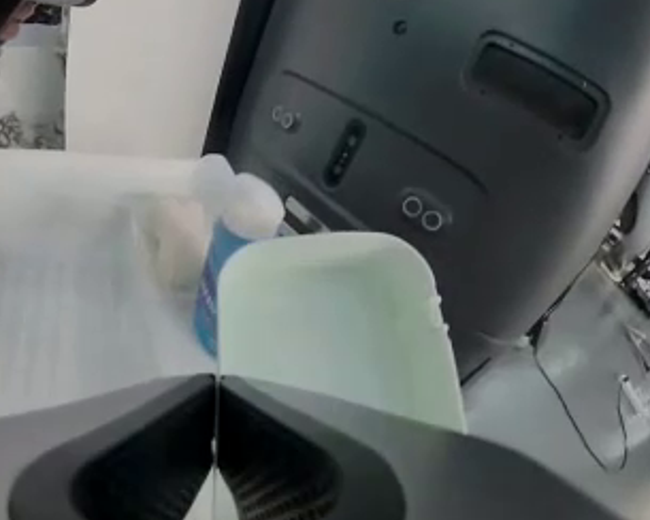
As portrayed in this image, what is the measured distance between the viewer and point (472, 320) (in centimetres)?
37.1

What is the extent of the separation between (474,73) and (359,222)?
0.21 metres

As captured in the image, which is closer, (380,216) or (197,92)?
(380,216)

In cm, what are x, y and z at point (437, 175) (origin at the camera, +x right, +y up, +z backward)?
(12.0, 8.4, -33.9)

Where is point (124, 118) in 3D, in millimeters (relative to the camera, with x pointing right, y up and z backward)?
(-296, 218, -392)

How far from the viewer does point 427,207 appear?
35.5cm

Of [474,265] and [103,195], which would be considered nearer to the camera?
[103,195]

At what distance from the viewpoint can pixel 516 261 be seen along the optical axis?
0.33 m

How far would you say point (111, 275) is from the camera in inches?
7.83

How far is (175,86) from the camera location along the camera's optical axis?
0.41 m

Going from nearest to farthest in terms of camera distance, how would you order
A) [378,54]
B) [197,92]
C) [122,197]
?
[122,197] → [378,54] → [197,92]

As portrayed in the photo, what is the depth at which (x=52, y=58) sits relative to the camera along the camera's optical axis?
396 millimetres

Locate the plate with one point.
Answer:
[337,331]

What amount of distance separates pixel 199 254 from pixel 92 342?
100mm

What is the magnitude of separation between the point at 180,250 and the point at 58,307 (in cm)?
9.8

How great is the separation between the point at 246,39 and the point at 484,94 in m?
0.41

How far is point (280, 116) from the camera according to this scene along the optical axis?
0.44 meters

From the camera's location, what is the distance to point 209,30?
0.38 meters
